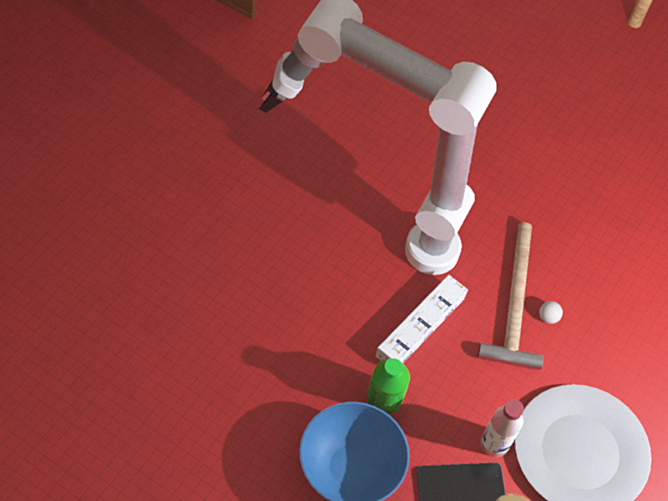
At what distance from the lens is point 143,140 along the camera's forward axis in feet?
7.204

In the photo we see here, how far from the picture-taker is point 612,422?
1971mm

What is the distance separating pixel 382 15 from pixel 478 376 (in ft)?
2.708

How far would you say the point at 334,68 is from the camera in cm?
232.5

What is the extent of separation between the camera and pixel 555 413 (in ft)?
6.469

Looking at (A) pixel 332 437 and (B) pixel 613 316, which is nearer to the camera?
(A) pixel 332 437

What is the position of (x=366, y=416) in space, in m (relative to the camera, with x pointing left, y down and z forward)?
(-0.054, 0.272, 1.905)

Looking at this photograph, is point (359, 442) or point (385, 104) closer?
point (359, 442)

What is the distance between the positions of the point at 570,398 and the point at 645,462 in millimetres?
160

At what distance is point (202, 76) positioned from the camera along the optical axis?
2.286 m

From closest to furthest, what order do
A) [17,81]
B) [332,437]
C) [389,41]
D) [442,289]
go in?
[389,41]
[332,437]
[442,289]
[17,81]

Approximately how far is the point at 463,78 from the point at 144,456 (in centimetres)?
78.8

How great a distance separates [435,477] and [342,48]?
70.7 centimetres

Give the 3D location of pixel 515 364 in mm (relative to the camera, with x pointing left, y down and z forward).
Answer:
(-314, 197, 2006)

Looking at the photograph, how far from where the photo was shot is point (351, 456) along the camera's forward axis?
1905 millimetres

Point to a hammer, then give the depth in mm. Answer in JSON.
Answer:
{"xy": [515, 312], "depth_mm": 2045}

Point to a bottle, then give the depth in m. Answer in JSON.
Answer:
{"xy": [503, 428], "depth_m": 1.837}

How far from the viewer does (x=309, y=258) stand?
2095mm

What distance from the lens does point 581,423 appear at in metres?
1.970
